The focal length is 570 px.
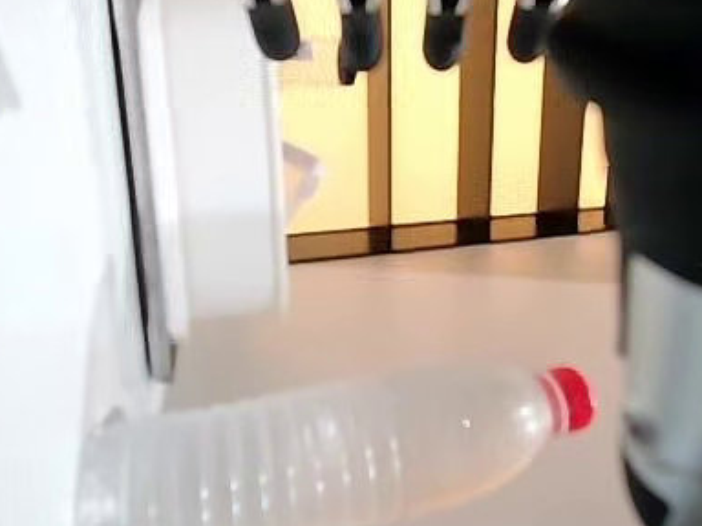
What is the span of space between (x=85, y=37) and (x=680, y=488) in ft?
1.011

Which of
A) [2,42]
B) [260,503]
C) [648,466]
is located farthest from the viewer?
[260,503]

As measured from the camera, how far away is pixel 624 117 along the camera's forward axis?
0.200ft

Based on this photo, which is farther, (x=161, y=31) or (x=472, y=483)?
(x=161, y=31)

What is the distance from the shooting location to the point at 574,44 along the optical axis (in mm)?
63

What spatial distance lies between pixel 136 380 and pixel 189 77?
0.639 ft

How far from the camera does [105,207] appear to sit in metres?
0.320

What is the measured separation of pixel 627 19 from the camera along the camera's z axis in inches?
2.20

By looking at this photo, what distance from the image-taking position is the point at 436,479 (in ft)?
0.794

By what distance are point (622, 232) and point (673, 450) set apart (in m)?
0.031

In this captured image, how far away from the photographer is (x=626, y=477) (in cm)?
8.7

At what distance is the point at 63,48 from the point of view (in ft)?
0.797

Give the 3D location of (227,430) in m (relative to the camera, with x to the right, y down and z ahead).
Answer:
(-0.049, 0.068, 0.247)

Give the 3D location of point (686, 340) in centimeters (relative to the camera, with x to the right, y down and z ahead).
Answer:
(4.2, 1.0, 6.8)

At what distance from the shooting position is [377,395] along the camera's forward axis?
25.7 cm

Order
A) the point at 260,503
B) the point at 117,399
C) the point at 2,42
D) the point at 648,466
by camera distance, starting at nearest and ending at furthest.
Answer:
the point at 648,466, the point at 2,42, the point at 260,503, the point at 117,399

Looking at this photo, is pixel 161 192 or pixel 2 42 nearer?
pixel 2 42

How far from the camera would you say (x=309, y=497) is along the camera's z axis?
9.18 inches

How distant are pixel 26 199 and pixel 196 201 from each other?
20.7 centimetres

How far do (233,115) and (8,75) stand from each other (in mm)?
213

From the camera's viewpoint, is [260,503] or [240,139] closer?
[260,503]

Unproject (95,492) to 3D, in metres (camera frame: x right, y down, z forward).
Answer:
(-0.091, 0.082, 0.229)

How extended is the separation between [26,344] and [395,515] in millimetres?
149
